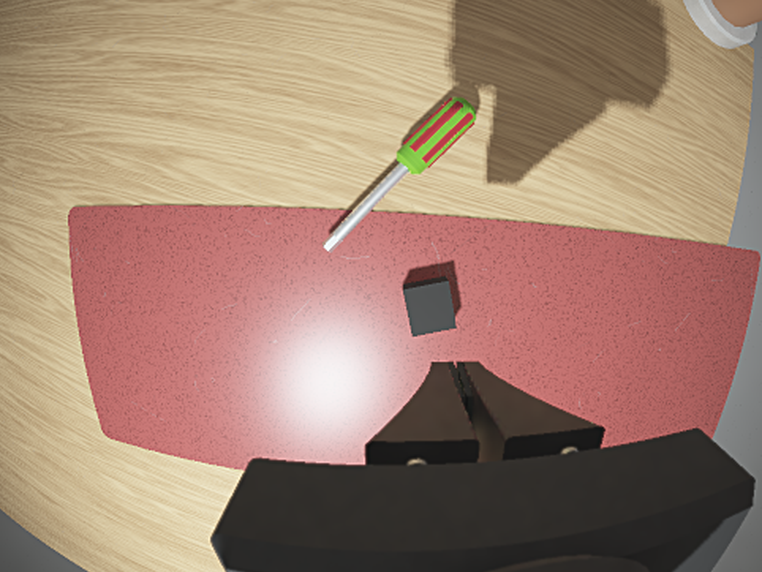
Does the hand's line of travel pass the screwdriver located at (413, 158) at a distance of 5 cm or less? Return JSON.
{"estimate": false}
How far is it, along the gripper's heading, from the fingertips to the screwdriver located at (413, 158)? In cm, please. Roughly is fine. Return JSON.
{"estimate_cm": 10}
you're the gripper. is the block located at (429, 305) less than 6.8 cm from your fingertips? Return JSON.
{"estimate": false}
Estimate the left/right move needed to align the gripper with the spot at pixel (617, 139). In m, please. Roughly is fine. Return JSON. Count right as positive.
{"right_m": 0.14}
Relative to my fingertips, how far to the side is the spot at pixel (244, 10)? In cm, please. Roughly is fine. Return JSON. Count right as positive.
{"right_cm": -14}
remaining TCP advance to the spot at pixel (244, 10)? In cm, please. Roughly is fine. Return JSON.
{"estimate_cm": 12}
